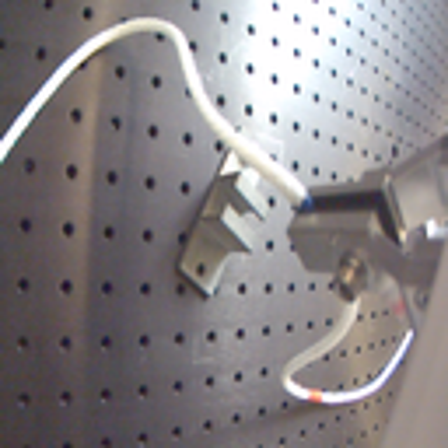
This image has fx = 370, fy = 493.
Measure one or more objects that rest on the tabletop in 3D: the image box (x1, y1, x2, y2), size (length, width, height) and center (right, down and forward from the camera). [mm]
1. silver metal bracket: [178, 154, 266, 298], [73, 35, 28], [4, -1, 240] mm

